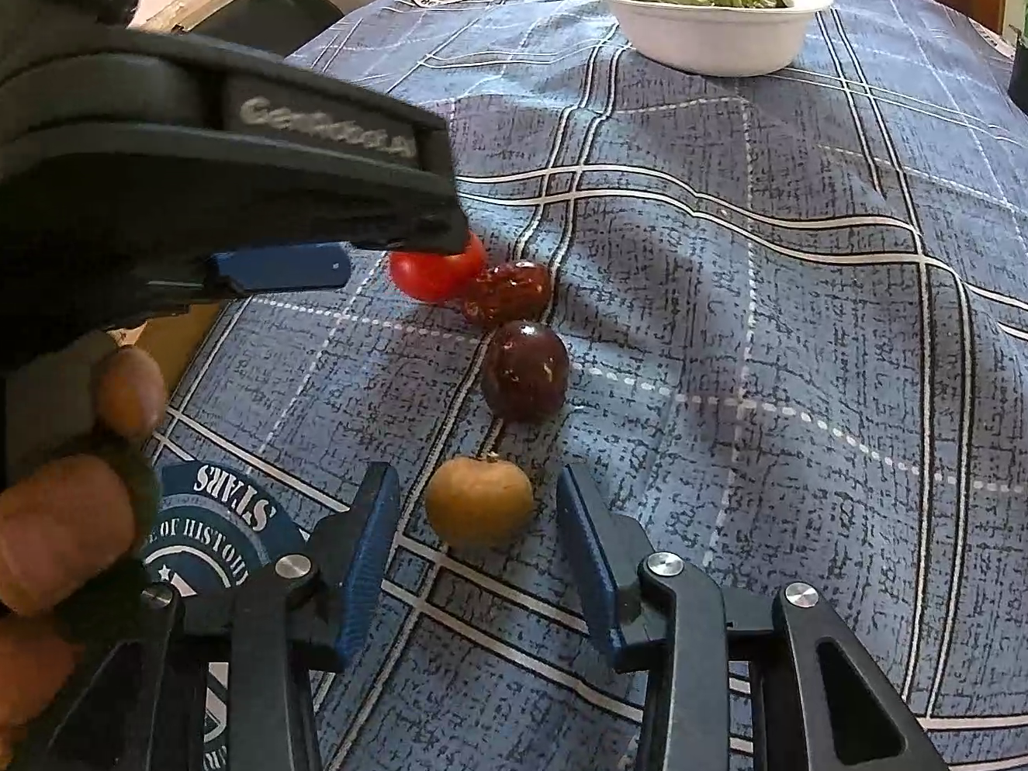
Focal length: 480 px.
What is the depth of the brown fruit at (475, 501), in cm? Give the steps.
Physical size ≈ 2.8 cm
Endpoints: (424, 501), (534, 501)
Size in pixels = 534 - 424 = 110 px
Depth = focal length * physical size / size in pixels = 480 * 2.8 / 110 = 12.2 cm
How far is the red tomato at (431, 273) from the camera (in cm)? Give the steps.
Physical size ≈ 3.4 cm
Endpoints: (394, 283), (486, 260)
Size in pixels = sqrt((486 - 394)^2 + (283 - 260)^2) = 95 px
Depth = focal length * physical size / size in pixels = 480 * 3.4 / 95 = 17.2 cm
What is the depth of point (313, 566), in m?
0.077
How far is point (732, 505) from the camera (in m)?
0.106
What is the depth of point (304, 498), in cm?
15.2
